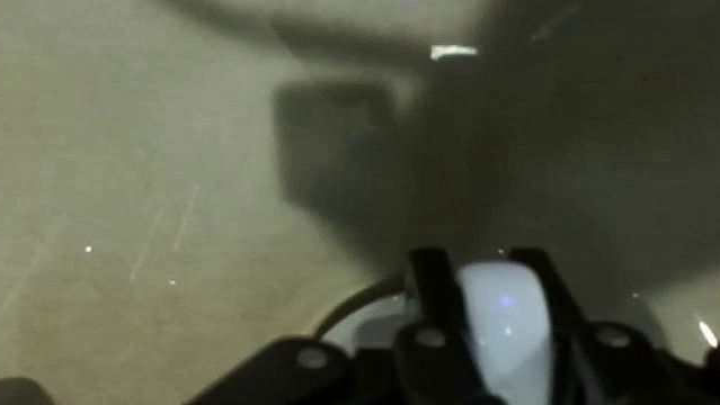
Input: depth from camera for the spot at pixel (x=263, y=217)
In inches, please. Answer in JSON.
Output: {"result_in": 7.6}
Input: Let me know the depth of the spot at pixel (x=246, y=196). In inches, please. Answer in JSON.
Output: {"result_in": 7.5}
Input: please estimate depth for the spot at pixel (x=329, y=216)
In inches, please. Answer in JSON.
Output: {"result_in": 7.6}
